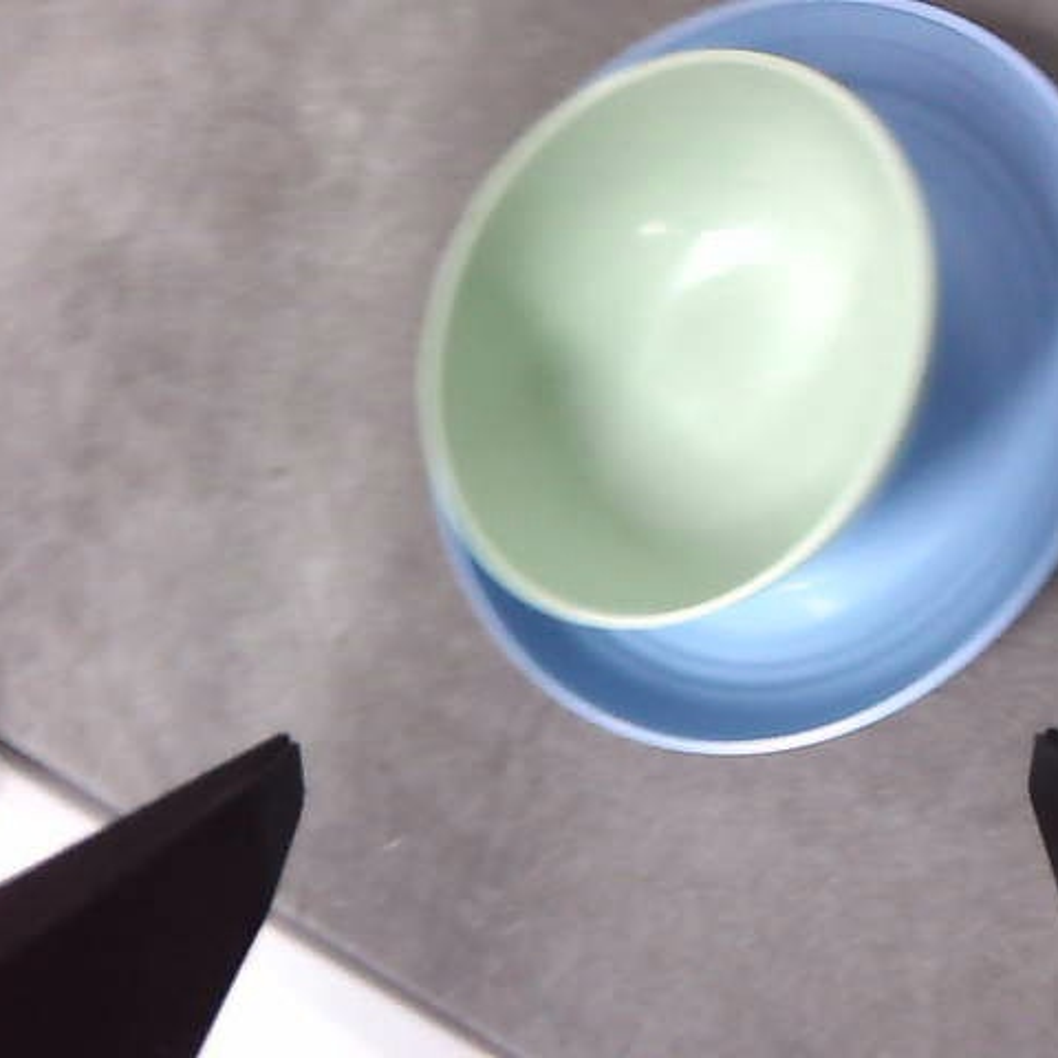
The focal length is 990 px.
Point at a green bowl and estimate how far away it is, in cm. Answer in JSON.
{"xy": [684, 303], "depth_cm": 29.3}
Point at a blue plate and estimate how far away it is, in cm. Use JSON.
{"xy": [984, 505], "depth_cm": 24.6}
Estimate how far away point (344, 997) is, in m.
0.342
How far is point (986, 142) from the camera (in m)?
0.248
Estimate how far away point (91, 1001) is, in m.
0.085
